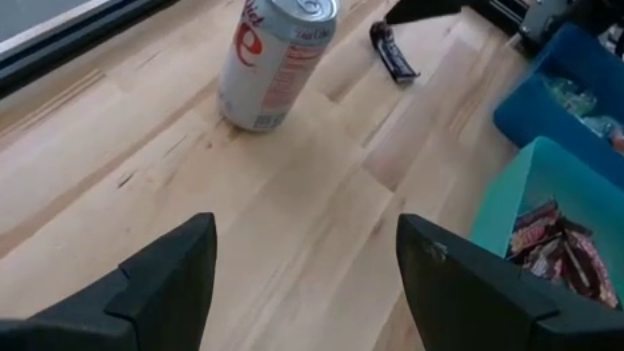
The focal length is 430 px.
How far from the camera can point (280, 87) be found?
1.037ft

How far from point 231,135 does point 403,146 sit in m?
0.173

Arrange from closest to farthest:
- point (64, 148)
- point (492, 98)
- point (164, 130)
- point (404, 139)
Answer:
point (64, 148) < point (164, 130) < point (404, 139) < point (492, 98)

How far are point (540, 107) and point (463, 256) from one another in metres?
0.437

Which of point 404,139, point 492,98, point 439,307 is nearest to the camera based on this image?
point 439,307

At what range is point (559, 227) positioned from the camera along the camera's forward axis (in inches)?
16.29

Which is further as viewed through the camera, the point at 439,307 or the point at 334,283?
the point at 334,283

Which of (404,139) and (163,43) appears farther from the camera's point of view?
(404,139)

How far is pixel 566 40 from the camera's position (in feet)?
1.874

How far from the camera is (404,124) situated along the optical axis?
1.471ft

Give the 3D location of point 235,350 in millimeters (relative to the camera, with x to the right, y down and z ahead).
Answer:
(-49, 112, 276)

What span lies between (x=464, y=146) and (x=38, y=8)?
58.97 inches

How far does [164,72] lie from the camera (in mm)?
360

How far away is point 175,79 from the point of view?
361 mm

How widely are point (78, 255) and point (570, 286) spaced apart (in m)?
0.400

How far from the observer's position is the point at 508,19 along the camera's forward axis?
2.038ft

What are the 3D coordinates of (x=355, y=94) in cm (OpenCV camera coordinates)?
(4.3, -8.3, 44.3)

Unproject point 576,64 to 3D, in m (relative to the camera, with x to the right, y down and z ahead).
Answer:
(0.338, -0.143, 0.579)

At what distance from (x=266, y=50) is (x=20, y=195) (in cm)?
18.8

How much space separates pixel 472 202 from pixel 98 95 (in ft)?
1.147

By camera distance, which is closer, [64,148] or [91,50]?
[64,148]

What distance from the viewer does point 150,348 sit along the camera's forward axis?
0.199ft

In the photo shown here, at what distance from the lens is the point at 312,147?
1.264ft
